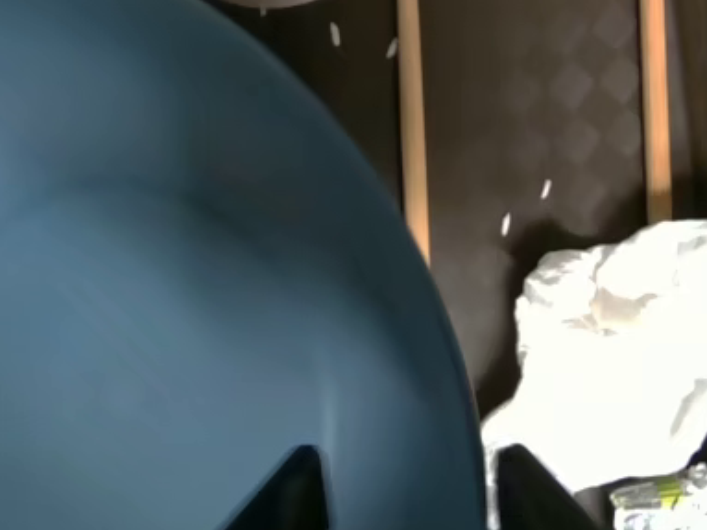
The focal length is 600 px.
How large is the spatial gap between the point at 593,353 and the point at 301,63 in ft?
0.401

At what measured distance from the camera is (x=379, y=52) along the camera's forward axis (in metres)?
0.183

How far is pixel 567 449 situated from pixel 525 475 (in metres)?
0.115

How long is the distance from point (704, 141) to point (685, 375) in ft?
0.258

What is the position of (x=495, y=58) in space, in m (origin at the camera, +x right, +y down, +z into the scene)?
(0.045, -0.065, 0.183)

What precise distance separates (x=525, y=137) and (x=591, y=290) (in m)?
0.053

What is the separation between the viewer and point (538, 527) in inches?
2.62

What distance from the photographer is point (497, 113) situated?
185 millimetres

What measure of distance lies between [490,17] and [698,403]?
136mm

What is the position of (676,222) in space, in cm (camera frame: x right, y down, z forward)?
(9.8, -1.3, 17.3)

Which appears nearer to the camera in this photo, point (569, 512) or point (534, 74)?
point (569, 512)

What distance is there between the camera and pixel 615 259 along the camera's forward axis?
177mm

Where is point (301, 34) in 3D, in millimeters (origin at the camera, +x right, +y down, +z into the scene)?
(-15, -69, 181)

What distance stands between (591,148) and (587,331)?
0.061 m

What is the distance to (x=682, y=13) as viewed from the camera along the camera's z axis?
18.4cm

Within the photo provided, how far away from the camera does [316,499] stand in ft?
0.291

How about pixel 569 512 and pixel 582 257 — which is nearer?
pixel 569 512

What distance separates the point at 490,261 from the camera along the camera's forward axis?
0.189 m

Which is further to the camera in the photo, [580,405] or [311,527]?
[580,405]

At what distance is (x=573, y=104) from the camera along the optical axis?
7.32 inches

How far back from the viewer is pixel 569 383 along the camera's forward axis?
0.565ft
